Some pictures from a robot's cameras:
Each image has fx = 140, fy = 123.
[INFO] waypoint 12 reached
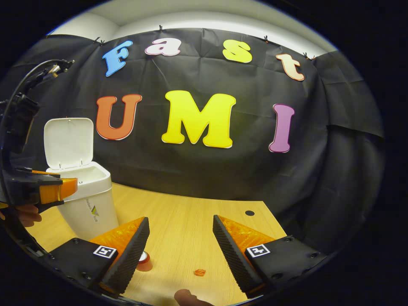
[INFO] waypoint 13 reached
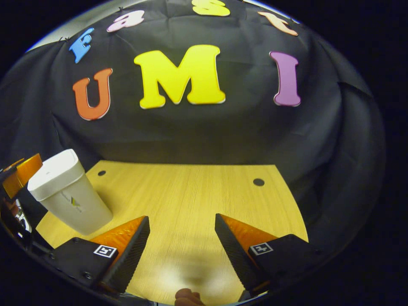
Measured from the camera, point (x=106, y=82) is 43.8 centimeters away.
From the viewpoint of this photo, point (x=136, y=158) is 67.8 centimeters away.
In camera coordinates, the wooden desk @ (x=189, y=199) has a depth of 48.1 centimeters.
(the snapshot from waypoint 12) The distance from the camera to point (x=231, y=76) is 65.4 centimeters.
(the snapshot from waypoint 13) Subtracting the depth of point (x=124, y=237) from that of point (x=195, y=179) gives 51.0 centimeters.
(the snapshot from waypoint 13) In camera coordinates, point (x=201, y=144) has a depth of 62.3 centimeters.
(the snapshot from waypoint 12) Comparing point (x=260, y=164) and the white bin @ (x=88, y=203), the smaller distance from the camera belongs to the white bin @ (x=88, y=203).
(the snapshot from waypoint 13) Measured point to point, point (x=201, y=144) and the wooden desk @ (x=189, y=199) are 28.5 centimeters apart.
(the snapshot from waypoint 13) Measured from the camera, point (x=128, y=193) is 48.9 centimeters away.
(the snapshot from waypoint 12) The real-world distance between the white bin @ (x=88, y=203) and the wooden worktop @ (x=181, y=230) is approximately 36.3 centimeters.
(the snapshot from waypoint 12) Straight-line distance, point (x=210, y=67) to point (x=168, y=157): 63.1 centimeters.
